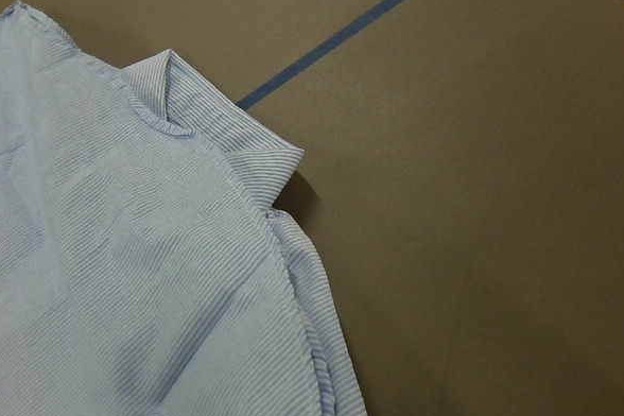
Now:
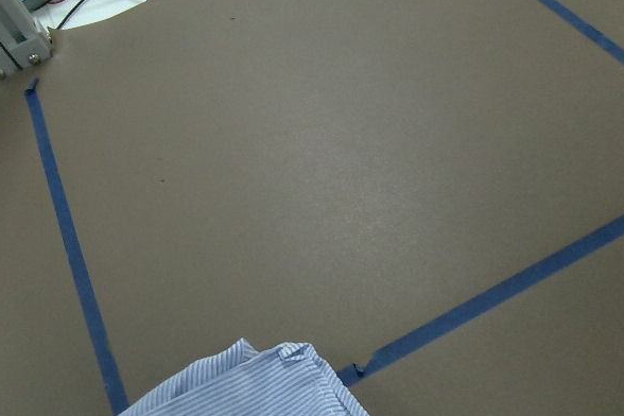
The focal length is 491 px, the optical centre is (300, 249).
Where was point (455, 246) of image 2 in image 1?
[275, 32]
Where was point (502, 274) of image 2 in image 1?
[307, 45]
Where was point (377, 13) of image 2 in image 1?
out of view
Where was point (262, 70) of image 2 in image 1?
out of view
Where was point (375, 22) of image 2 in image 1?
out of view
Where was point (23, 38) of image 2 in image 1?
out of view
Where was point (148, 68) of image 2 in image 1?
out of view
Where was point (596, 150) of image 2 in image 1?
out of view
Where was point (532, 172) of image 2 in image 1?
out of view
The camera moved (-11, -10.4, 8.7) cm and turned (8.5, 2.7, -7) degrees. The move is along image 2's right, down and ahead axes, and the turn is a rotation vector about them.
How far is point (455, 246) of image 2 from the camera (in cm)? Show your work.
Same point in image 1: (275, 32)
Lens distortion: small
Corrected for the turn = (275, 32) rotated by (-8.5, -2.7, 7) degrees = (275, 111)
Parallax in x = 275 - 455 = -180 px
Pixels from centre = 275 - 300 = -25 px
Depth = (focal length * move right - pixels from centre * move ahead) / parallax = (491 * (-11) - (-25) * 8.7) / (-180) = (-5401 - (-217.5)) / (-180) = -5183.5 / (-180) = 28.8 cm
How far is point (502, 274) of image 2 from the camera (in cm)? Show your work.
Same point in image 1: (307, 45)
Lens distortion: small
Corrected for the turn = (307, 45) rotated by (-8.5, -2.7, 7) degrees = (303, 127)
Parallax in x = 303 - 502 = -199 px
Pixels from centre = 303 - 300 = 3 px
Depth = (focal length * move right - pixels from centre * move ahead) / parallax = (491 * (-11) - 3 * 8.7) / (-199) = (-5401 - 26.1) / (-199) = -5427.1 / (-199) = 27.3 cm
